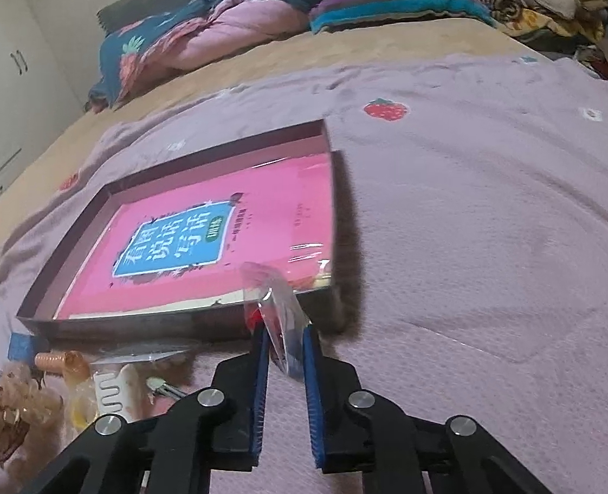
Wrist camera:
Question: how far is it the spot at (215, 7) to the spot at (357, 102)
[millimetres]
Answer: roughly 1105 mm

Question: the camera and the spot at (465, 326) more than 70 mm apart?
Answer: yes

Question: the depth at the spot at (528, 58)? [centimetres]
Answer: 42.8 cm or so.

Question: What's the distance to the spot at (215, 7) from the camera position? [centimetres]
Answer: 106.6 cm.

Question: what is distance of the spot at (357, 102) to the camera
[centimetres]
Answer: The depth is 41.5 cm.

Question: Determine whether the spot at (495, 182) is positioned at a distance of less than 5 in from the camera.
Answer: no

